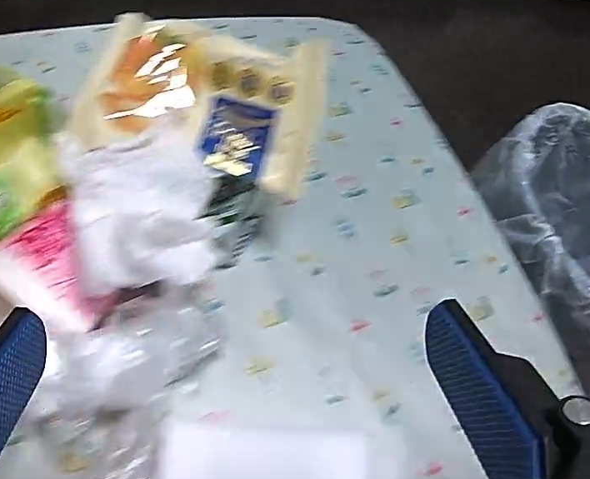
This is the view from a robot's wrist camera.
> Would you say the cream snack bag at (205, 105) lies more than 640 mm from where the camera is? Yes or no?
No
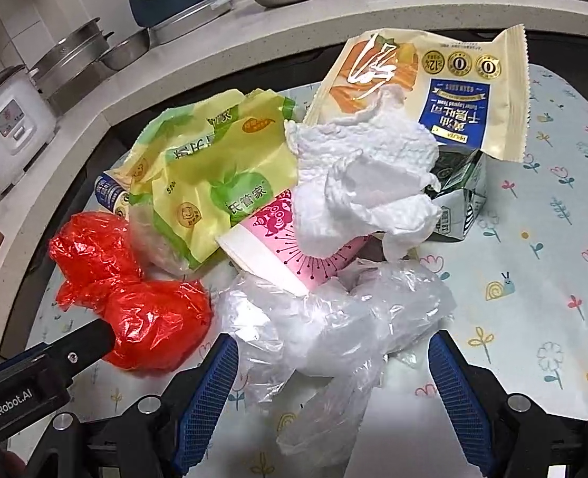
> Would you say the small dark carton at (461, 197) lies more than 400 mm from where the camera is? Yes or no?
No
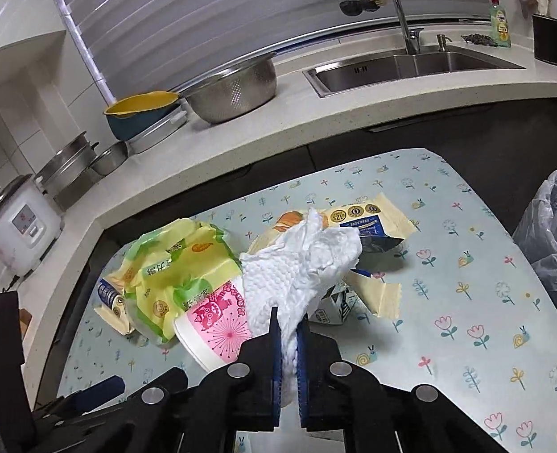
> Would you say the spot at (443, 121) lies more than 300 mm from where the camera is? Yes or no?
Yes
